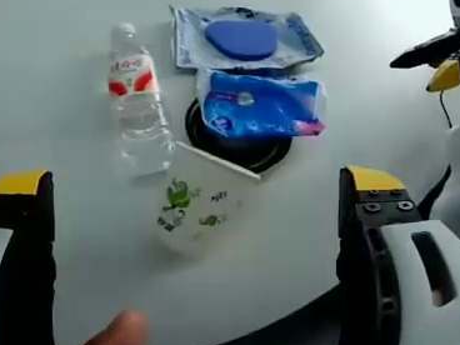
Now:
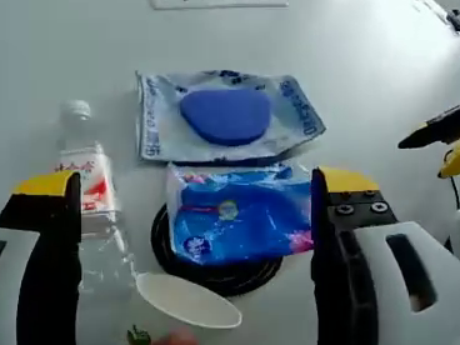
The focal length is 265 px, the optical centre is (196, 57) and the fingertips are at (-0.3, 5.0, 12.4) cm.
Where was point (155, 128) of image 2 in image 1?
[185, 46]
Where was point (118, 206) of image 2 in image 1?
[160, 92]
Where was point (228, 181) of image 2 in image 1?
[245, 78]
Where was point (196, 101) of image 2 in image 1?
[218, 28]
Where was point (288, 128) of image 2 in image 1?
[292, 49]
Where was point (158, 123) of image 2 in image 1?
[188, 42]
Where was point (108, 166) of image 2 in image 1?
[152, 64]
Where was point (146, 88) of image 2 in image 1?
[178, 17]
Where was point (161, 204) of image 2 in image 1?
[193, 99]
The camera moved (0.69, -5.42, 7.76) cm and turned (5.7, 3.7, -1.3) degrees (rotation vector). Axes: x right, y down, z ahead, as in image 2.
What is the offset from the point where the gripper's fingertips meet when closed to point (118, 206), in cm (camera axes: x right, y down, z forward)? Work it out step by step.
Same point in image 1: (160, 92)
Lens distortion: too large to triangulate
Depth by eye ~ 17.2 cm
Right of the camera ~ -6.0 cm
Down from the camera ~ 11.3 cm
From the fingertips = (right, down, depth) - fingertips = (-6.0, 11.3, 17.2) - (-0.3, 5.0, 12.4) = (-5.7, 6.3, 4.8) cm
Between the fingers? no
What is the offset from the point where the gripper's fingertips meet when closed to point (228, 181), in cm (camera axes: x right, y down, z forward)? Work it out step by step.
Same point in image 1: (245, 78)
Lens distortion: too large to triangulate
Depth by eye ~ 20.3 cm
Right of the camera ~ 2.7 cm
Down from the camera ~ 10.4 cm
From the fingertips = (right, down, depth) - fingertips = (2.7, 10.4, 20.3) - (-0.3, 5.0, 12.4) = (3.0, 5.4, 7.9) cm
Between the fingers? no
